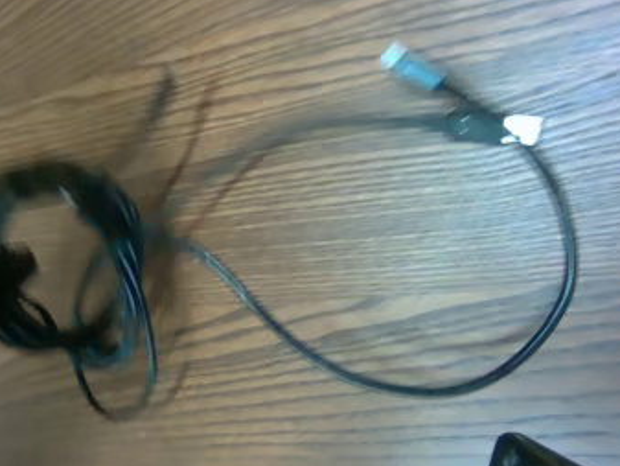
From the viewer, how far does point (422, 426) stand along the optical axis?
317 mm

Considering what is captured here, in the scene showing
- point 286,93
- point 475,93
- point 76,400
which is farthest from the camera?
point 76,400

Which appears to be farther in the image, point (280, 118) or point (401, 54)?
point (280, 118)

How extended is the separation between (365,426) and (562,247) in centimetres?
13.2

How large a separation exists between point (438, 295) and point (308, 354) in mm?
79

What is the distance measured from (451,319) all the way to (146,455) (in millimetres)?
220

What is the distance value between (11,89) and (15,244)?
0.389 ft

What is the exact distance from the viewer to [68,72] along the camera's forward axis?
1.319 feet

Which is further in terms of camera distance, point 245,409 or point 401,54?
point 245,409

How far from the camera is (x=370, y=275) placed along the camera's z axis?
0.324 meters

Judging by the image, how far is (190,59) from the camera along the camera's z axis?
363mm

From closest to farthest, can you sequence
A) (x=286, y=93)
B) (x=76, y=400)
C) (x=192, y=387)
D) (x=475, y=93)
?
1. (x=475, y=93)
2. (x=286, y=93)
3. (x=192, y=387)
4. (x=76, y=400)

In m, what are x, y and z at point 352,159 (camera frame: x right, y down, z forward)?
(0.021, -0.039, 0.327)

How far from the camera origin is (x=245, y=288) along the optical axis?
1.158ft

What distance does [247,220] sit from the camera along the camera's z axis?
351 mm

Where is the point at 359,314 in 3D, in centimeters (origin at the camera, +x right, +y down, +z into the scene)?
(2.5, 4.3, 32.7)

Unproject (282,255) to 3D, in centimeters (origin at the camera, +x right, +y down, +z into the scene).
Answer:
(-1.7, 1.3, 34.4)

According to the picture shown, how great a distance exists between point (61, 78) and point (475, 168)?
284 mm

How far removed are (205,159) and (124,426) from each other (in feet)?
0.626

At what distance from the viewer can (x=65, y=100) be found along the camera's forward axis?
40.3 cm

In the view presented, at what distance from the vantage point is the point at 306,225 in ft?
1.106

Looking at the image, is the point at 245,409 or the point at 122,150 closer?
the point at 245,409

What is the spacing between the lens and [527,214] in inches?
11.66
